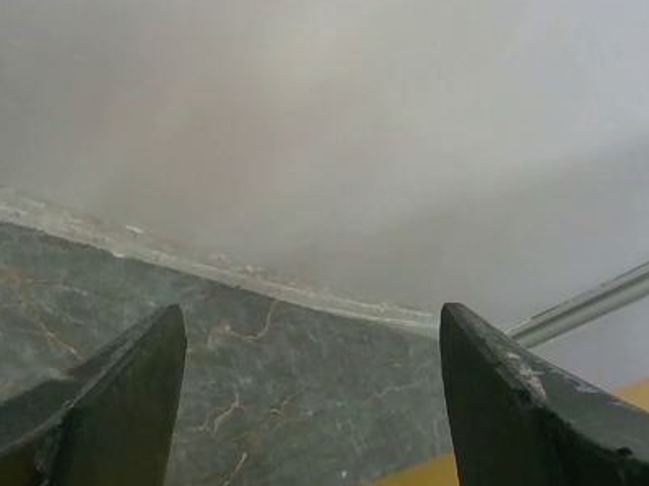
Along the camera's viewing axis, the surface at (282, 405) is 54 cm out.
By my estimate, the surface at (271, 85) is 38 cm from the camera.
The difference in camera distance, the surface at (376, 305) minus the surface at (97, 413), is 60 cm.
Between the surface at (128, 463) and the surface at (382, 427), the lens is nearest to the surface at (128, 463).
